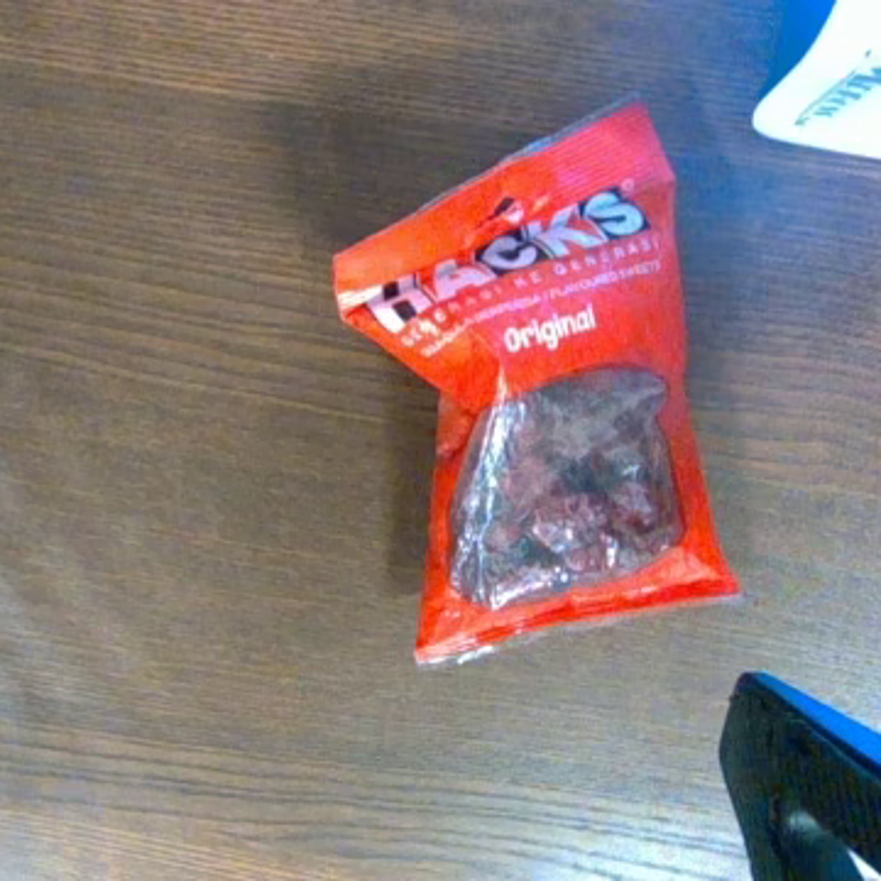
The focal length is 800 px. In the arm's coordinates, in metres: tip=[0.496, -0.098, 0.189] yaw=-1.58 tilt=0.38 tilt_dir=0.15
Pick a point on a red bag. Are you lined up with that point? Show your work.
Red bag: at (515, 289)
Where the gripper would land: (369, 491)
Gap right in the picture ≈ 0.041 m
Gap up in the picture ≈ 0.066 m
Picture right, in the arm's axes = (cos(yaw), sin(yaw)) = (cos(-1.58), sin(-1.58)) = (-0.009, -1.000)
Picture up, in the arm's axes = (-sin(yaw), cos(yaw)) = (1.000, -0.009)
Move = gap right × picture right + gap up × picture up = 0.041 × (-0.009, -1.000) + 0.066 × (1.000, -0.009) = (0.066, -0.042) m
New position = tip + move = (0.496, -0.098) + (0.066, -0.042) = (0.562, -0.140) m
Distance to move = √(0.066² + (-0.042)²) = 0.078 m
Lined up (within 0.02 m)? 0.078 ≥ 0.02, so no
